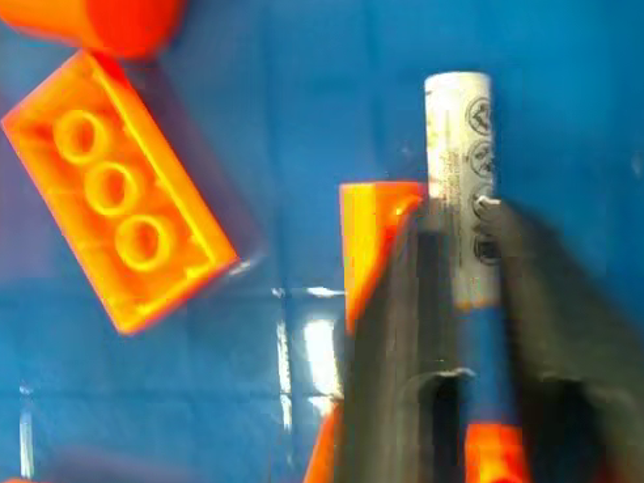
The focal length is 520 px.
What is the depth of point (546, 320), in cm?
6.6
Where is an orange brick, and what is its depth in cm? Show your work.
Pixel: (144, 237)
Endpoints: (47, 80), (182, 300)
Size in the image = √((182 - 47)² + (300 - 80)²) = 258 px
Actual size ≈ 6.7 cm
Depth = focal length × actual size / size in the image = 520 × 6.7 / 258 = 13.5 cm
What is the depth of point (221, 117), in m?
0.133
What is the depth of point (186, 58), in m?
0.135
